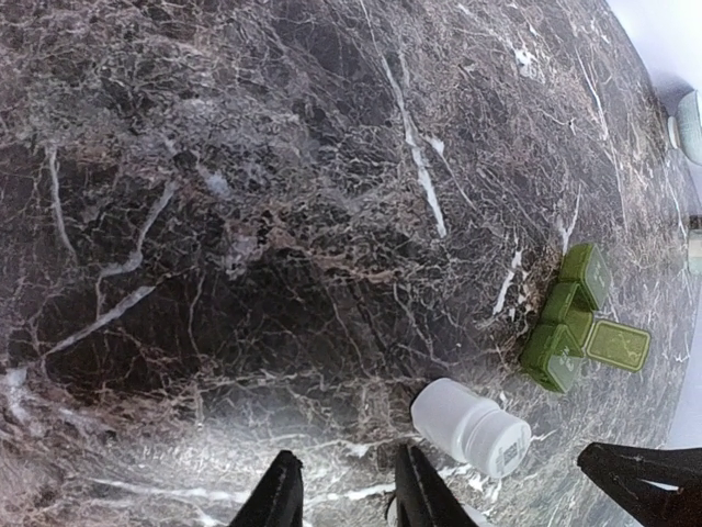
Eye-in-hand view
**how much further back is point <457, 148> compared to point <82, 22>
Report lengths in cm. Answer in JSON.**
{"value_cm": 7.7}

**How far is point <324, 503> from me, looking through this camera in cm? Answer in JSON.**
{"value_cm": 14.2}

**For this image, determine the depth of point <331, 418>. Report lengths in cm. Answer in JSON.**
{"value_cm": 14.2}

